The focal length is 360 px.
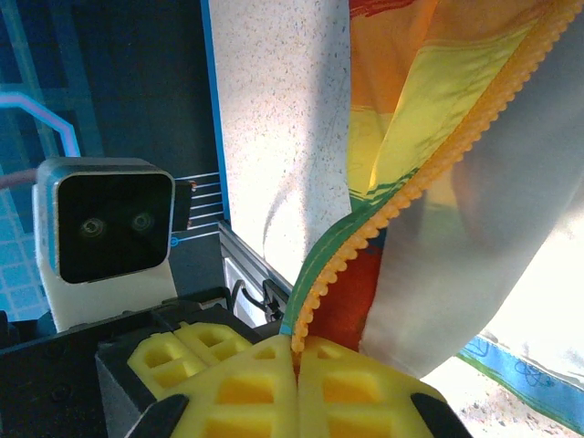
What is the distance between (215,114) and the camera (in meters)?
0.576

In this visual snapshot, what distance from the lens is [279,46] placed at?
33.6 centimetres

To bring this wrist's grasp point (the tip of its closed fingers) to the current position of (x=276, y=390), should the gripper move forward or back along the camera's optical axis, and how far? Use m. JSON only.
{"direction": "back", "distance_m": 0.026}

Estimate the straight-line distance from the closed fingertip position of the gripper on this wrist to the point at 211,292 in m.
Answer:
0.106

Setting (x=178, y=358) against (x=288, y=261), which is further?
(x=288, y=261)

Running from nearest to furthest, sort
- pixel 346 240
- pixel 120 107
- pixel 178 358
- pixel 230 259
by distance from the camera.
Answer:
1. pixel 346 240
2. pixel 178 358
3. pixel 120 107
4. pixel 230 259

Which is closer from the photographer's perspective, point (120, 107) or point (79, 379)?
point (79, 379)

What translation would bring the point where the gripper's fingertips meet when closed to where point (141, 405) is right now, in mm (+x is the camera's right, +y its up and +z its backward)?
(-43, -15, -3)

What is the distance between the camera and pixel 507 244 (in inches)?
6.11

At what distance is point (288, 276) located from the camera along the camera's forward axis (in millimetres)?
426

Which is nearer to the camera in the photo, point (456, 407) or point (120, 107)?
point (456, 407)

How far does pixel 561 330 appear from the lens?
0.528 ft

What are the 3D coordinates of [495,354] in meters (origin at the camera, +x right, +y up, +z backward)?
(0.111, -0.073, -0.195)

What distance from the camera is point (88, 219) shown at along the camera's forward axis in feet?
0.416

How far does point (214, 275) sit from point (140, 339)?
57.6 centimetres

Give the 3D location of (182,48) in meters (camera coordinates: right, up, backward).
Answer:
(-0.172, 0.268, -0.547)

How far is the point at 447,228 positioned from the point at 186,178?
52.0 cm

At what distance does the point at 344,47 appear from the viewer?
0.255m

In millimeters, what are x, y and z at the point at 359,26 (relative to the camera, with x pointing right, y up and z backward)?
(43, 128, -231)

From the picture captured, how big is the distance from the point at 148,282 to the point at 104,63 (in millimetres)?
474

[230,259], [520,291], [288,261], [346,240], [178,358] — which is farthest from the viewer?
[230,259]

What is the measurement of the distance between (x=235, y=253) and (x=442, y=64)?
1.600ft

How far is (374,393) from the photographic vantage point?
0.225ft

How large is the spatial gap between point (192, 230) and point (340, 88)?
44.6cm

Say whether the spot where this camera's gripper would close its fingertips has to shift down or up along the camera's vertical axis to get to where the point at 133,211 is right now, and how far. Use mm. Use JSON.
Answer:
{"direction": "up", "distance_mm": 39}

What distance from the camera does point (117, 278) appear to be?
145 millimetres

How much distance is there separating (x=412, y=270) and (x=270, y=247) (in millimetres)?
311
